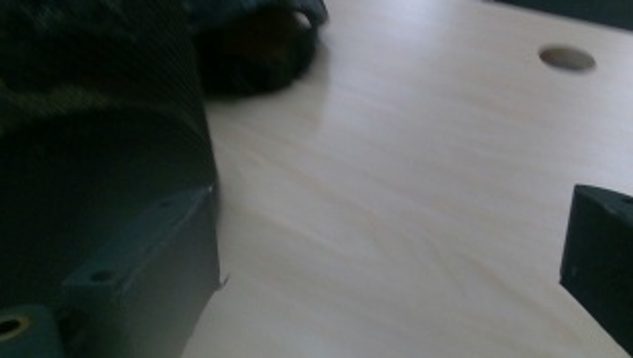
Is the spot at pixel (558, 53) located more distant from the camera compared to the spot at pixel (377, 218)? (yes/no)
Yes

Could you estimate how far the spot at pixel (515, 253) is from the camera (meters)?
0.241 metres

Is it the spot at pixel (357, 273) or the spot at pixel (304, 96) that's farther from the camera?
The spot at pixel (304, 96)

